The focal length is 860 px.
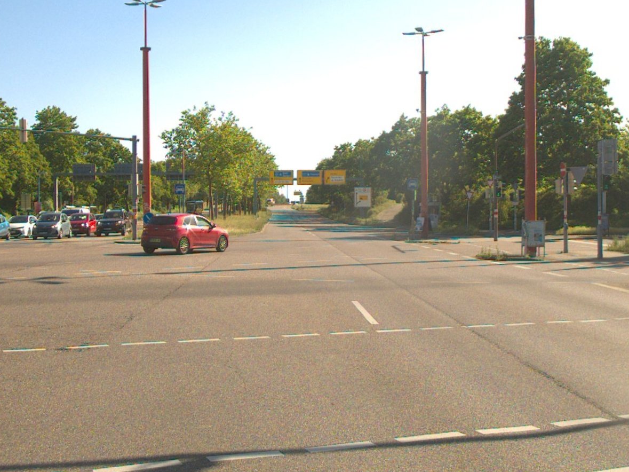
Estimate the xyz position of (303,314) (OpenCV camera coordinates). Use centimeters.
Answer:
(-17, 116, 1346)

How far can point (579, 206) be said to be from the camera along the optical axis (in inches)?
2725

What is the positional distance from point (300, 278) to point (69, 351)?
35.3 feet

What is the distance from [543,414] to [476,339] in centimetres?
418

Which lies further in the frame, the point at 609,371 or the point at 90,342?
the point at 90,342

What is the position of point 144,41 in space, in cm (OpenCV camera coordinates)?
(-945, -1031, 4738)

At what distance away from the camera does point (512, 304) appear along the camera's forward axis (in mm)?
15183

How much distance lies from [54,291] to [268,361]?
8.80 m

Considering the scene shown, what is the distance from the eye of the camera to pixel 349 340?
1084 centimetres

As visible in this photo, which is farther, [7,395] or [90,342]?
[90,342]

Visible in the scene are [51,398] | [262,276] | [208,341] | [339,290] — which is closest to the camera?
[51,398]

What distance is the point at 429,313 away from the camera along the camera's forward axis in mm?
13699

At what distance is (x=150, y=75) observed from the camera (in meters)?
47.4

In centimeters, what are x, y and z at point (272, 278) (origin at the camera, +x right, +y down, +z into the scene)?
(-98, 95, 2023)

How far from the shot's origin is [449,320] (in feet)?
42.6

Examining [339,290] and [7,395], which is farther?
[339,290]

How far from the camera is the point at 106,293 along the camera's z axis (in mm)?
16266

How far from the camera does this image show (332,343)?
416 inches

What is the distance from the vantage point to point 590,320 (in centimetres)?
1328

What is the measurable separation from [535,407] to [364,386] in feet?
5.26

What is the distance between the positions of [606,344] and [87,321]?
22.8 feet

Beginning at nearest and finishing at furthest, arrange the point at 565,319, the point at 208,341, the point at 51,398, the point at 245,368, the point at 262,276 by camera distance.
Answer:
the point at 51,398, the point at 245,368, the point at 208,341, the point at 565,319, the point at 262,276

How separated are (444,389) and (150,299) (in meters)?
8.40
